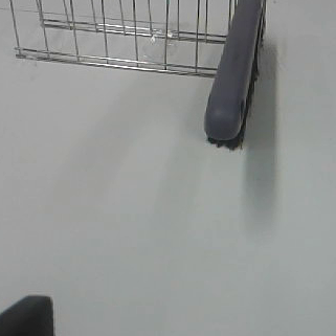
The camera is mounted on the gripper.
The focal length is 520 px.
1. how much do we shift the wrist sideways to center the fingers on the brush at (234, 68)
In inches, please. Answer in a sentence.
The left/right gap between the gripper fingers and the brush at (234, 68) measures 0.8 inches right.
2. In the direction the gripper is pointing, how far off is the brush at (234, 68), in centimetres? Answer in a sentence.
The brush at (234, 68) lies ahead of the gripper tips, along the gripper axis, by 39.9 centimetres.
